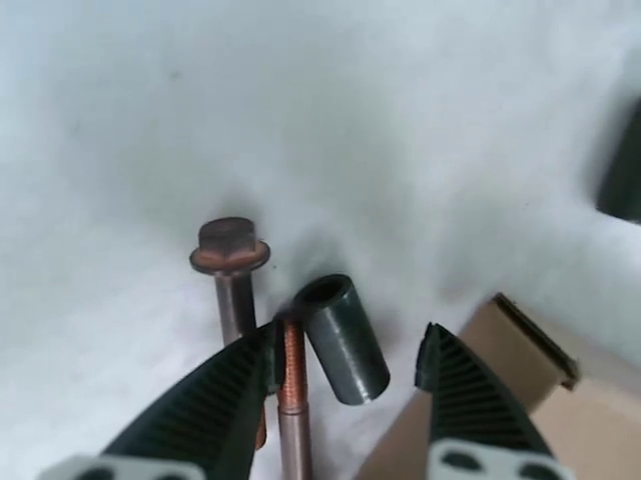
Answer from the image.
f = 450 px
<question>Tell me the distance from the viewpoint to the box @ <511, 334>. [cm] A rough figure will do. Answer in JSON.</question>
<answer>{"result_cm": 15}</answer>
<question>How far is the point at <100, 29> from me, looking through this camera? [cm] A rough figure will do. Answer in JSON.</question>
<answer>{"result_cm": 11}</answer>
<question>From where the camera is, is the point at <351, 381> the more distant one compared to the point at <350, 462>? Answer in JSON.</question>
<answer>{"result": false}</answer>
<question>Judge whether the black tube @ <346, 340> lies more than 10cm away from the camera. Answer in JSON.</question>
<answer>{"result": true}</answer>
